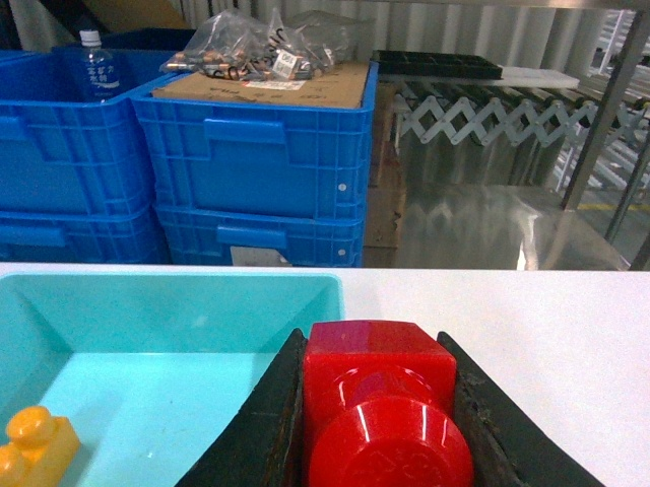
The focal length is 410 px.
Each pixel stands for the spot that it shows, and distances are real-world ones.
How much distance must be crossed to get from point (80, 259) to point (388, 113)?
706mm

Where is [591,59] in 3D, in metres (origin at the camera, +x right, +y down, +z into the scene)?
(1.193, -0.887, 1.840)

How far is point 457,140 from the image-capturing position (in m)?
1.429

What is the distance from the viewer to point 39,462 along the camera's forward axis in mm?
286

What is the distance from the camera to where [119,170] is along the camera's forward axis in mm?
544

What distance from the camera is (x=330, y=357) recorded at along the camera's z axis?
0.270ft

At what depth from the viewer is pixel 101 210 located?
571mm

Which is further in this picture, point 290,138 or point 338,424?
point 290,138

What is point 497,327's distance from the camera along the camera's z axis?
0.488 metres

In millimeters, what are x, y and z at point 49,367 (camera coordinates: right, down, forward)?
(-275, 113, 402)

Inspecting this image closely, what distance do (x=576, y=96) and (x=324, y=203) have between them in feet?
4.335

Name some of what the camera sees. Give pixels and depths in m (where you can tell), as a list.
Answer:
- blue box [174,288]
- red block [377,401]: 0.070 m
- white table [527,326]

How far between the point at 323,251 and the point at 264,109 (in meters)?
0.218

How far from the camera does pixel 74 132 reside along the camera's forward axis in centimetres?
50.7

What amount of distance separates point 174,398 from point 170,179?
0.321m

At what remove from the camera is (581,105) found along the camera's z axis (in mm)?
1411

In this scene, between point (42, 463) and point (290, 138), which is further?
point (290, 138)

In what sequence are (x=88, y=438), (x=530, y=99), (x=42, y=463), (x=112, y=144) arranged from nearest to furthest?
(x=42, y=463) → (x=88, y=438) → (x=112, y=144) → (x=530, y=99)
